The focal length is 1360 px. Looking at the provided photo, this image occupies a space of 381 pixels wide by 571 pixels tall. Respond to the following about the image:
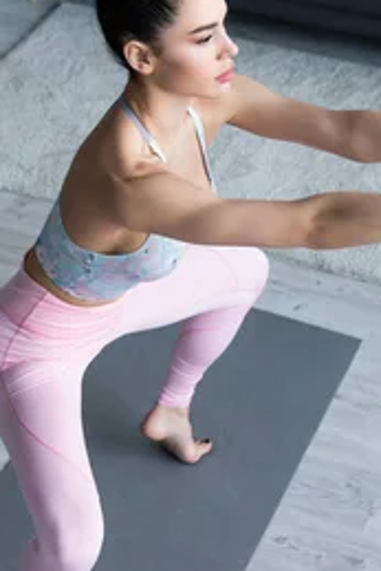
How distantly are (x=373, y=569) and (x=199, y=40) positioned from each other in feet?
3.79

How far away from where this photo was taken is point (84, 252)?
2073 mm

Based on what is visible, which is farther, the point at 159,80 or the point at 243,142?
the point at 243,142

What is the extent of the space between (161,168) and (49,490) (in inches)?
20.5

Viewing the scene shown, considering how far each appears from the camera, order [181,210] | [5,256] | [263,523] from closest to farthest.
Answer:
1. [181,210]
2. [263,523]
3. [5,256]

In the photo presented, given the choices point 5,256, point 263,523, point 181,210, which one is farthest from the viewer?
point 5,256

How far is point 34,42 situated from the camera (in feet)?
13.8

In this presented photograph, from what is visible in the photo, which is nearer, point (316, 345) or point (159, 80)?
point (159, 80)

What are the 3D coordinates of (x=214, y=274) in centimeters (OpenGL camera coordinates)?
(4, 2, -245)

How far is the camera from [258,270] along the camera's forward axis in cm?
254

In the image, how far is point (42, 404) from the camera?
208cm

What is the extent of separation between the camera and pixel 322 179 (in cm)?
362

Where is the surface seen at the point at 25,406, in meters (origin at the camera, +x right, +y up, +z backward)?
(-0.25, -0.19, -2.09)

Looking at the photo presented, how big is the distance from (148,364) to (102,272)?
0.95 meters

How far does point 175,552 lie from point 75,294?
71cm

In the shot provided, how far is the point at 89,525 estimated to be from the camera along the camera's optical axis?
211cm

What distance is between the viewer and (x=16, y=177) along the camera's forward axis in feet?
11.7

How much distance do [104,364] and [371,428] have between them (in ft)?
1.98

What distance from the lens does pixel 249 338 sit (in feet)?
10.2

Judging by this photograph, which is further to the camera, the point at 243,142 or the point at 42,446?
the point at 243,142

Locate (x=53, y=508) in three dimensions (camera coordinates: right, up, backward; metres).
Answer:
(-0.21, -0.34, -2.08)

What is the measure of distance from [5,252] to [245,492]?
37.8 inches

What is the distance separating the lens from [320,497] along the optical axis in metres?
2.74
